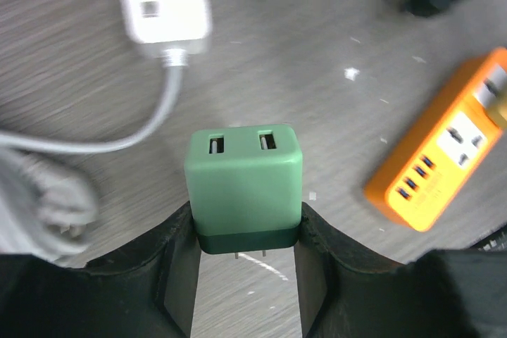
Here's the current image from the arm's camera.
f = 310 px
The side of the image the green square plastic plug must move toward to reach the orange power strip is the right.
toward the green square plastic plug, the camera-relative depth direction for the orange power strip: closer
